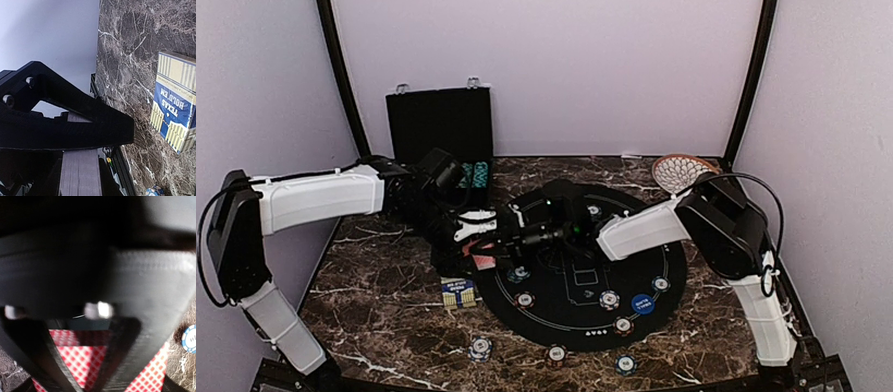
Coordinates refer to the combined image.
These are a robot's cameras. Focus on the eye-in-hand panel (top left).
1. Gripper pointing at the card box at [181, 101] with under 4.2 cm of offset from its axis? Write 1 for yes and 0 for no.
0
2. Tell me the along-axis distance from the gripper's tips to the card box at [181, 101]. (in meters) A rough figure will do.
0.05
